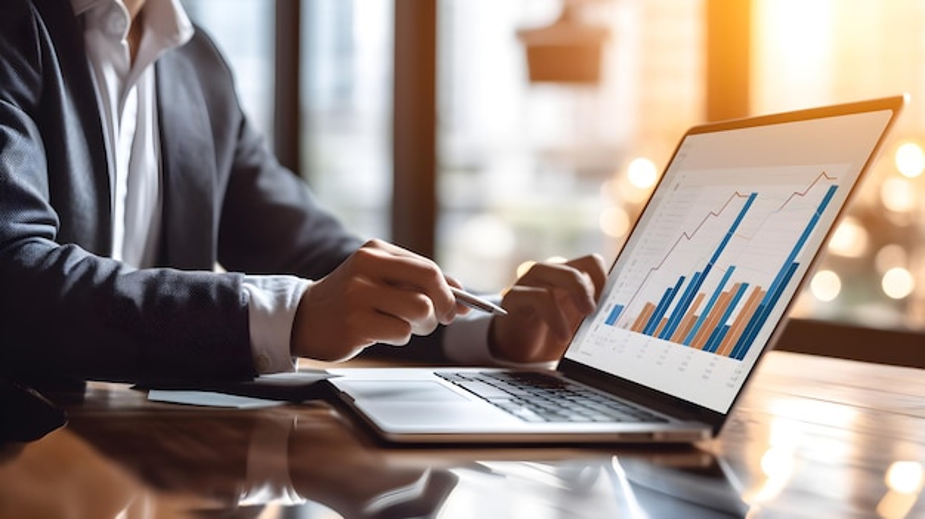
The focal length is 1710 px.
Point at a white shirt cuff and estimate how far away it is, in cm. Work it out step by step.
Pixel: (272, 318)
Edges: (271, 371), (274, 275)
Apparent span = √((274 − 271)² + (371 − 275)²) = 96 px
Physical span ≈ 7.3 cm
Distance = focal length × physical span / apparent span = 1710 × 7.3 / 96 = 130.0 cm
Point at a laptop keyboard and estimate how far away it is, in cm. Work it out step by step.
Pixel: (545, 398)
Edges: (439, 374), (664, 419)
Apparent span = √((664 − 439)² + (419 − 374)²) = 229 px
Physical span ≈ 16.9 cm
Distance = focal length × physical span / apparent span = 1710 × 16.9 / 229 = 126.2 cm
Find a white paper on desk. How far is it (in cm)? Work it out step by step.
Pixel: (209, 399)
Edges: (148, 394), (280, 404)
Apparent span = √((280 − 148)² + (404 − 394)²) = 132 px
Physical span ≈ 10.0 cm
Distance = focal length × physical span / apparent span = 1710 × 10.0 / 132 = 129.5 cm
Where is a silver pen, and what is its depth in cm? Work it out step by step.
Pixel: (476, 302)
Edges: (449, 289), (506, 314)
Apparent span = √((506 − 449)² + (314 − 289)²) = 62 px
Physical span ≈ 4.7 cm
Distance = focal length × physical span / apparent span = 1710 × 4.7 / 62 = 129.6 cm
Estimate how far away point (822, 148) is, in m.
1.23
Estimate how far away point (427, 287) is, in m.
1.27
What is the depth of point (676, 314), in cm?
128.4
